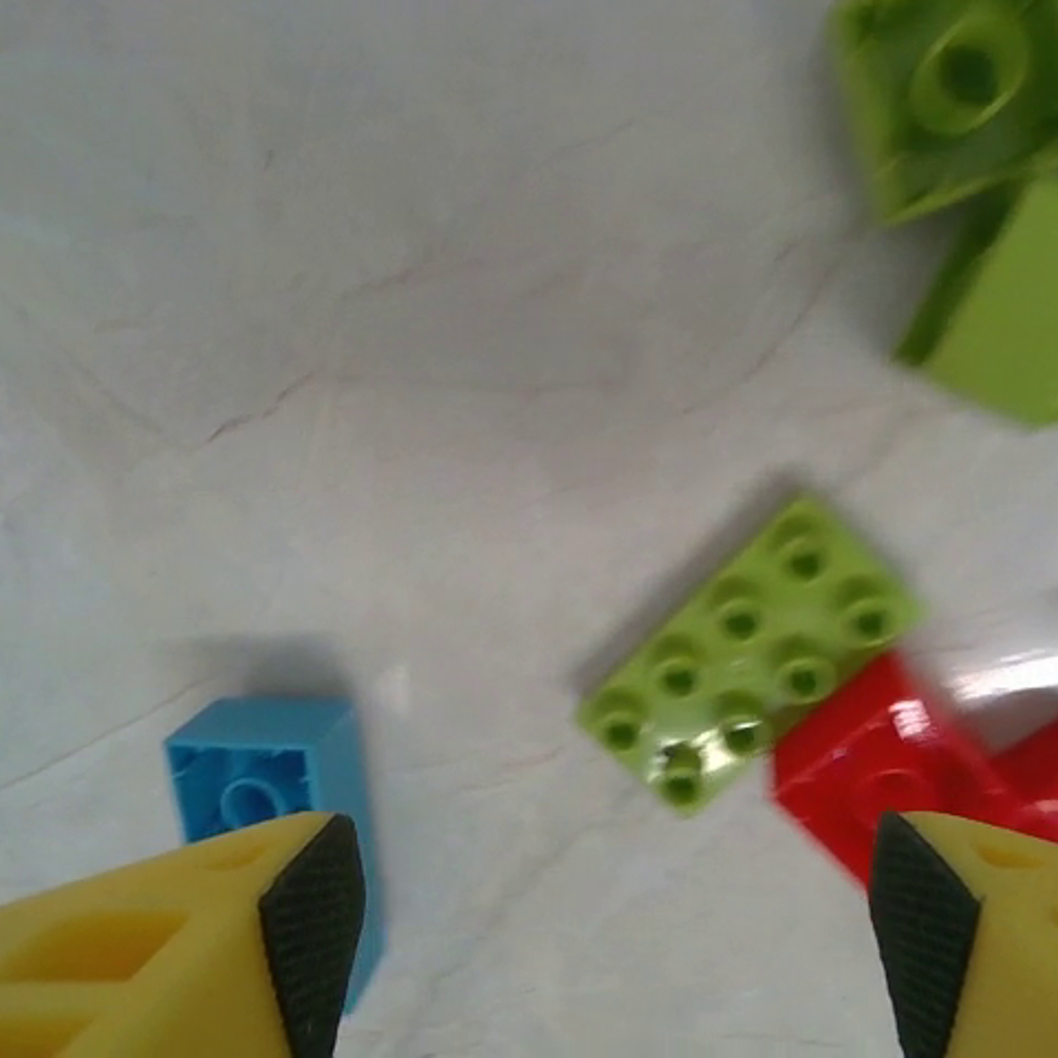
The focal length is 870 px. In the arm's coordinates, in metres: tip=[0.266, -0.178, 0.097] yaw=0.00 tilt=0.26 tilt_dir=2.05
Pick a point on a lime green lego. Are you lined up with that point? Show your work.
Lime green lego: pixel (805, 605)
Where the gripper would land: (660, 631)
Gap right in the image ~ 0.027 m
Gap up in the image ~ 0.006 m
Image right, in the arm's axes = (cos(yaw), sin(yaw)) = (cos(0.00), sin(0.00)) = (1.000, 0.000)
Image up, in the arm's axes = (-sin(yaw), cos(yaw)) = (0.000, 1.000)
Move = gap right * image right + gap up * image up = 0.027 * (1.000, 0.000) + 0.006 * (0.000, 1.000) = (0.027, 0.006) m
New position = tip + move = (0.266, -0.178) + (0.027, 0.006) = (0.293, -0.172) m
Distance to move = sqrt(0.027**2 + 0.006**2) = 0.028 m
Lined up (within 0.02 m)? 0.028 >= 0.02, so no
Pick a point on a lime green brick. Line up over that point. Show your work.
Lime green brick: pixel (1050, 270)
Where the gripper would land: (660, 631)
Gap right in the image ~ 0.055 m
Gap up in the image ~ 0.063 m
Image right, in the arm's axes = (cos(yaw), sin(yaw)) = (cos(0.00), sin(0.00)) = (1.000, 0.000)
Image up, in the arm's axes = (-sin(yaw), cos(yaw)) = (0.000, 1.000)
Move = gap right * image right + gap up * image up = 0.055 * (1.000, 0.000) + 0.063 * (0.000, 1.000) = (0.055, 0.063) m
New position = tip + move = (0.266, -0.178) + (0.055, 0.063) = (0.321, -0.115) m
Distance to move = sqrt(0.055**2 + 0.063**2) = 0.084 m
Lined up to begin with (within 0.02 m)? 0.084 >= 0.02, so no
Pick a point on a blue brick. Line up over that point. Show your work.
Blue brick: pixel (256, 759)
Where the gripper would land: (660, 631)
Gap right in the image ~ -0.080 m
Gap up in the image ~ -0.027 m
Image right, in the arm's axes = (cos(yaw), sin(yaw)) = (cos(0.00), sin(0.00)) = (1.000, 0.000)
Image up, in the arm's axes = (-sin(yaw), cos(yaw)) = (0.000, 1.000)
Move = gap right * image right + gap up * image up = -0.080 * (1.000, 0.000) + (-0.027) * (0.000, 1.000) = (-0.080, -0.027) m
New position = tip + move = (0.266, -0.178) + (-0.080, -0.027) = (0.186, -0.205) m
Distance to move = sqrt((-0.080)**2 + (-0.027)**2) = 0.084 m
Lined up to begin with (within 0.02 m)? 0.084 >= 0.02, so no
